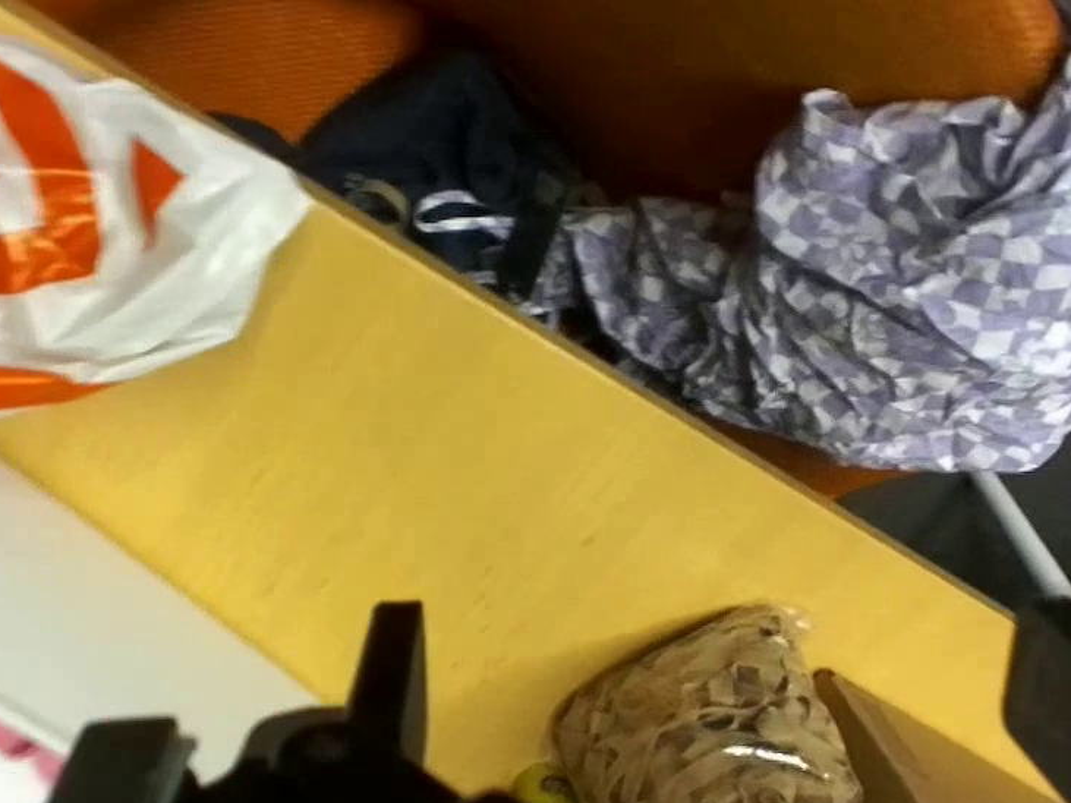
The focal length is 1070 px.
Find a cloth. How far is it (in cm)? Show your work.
Position in the image: (892, 317)
Opposite edges: (837, 92), (975, 468)
Size in pixels = √((975 - 837)² + (468 - 92)²) = 401 px
Actual size ≈ 21.2 cm
Depth = focal length × actual size / size in pixels = 1070 × 21.2 / 401 = 56.6 cm
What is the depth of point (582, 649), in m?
0.675
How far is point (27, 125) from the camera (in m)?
0.402
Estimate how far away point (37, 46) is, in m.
0.418
